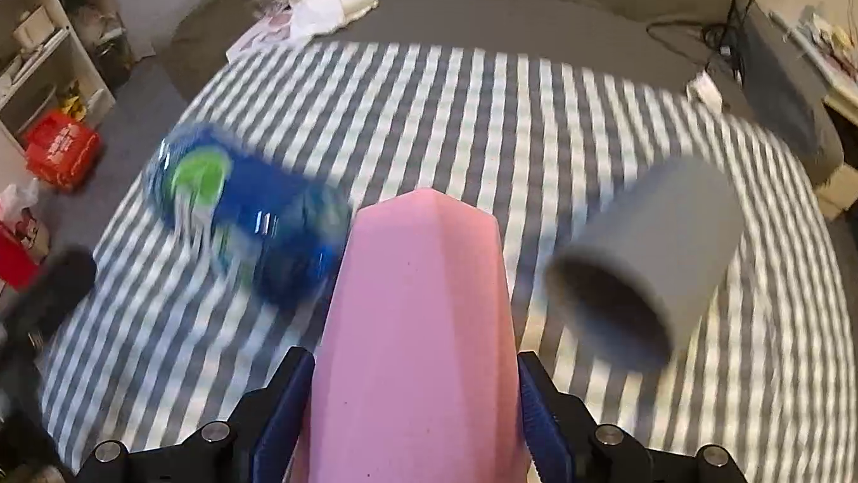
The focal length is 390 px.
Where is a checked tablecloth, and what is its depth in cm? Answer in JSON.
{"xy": [540, 115], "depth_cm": 25.5}
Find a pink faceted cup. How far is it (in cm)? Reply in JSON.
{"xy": [417, 374], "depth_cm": 9.1}
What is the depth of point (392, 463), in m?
0.079
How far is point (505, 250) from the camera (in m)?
0.205
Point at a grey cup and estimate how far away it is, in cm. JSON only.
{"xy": [648, 267], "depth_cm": 12.0}
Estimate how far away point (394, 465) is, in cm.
7.8
